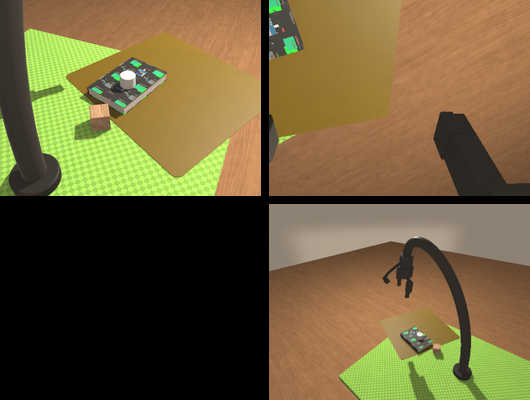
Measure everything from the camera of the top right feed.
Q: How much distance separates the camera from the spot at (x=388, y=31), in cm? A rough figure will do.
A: 45 cm.
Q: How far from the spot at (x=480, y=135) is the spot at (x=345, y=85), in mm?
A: 2007 mm.
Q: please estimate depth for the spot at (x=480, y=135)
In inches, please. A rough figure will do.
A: 90 in.
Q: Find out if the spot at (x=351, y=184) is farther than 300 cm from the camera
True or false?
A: False.
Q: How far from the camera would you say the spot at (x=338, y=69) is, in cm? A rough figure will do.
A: 45 cm.
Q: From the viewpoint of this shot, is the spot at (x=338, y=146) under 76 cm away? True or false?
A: False.
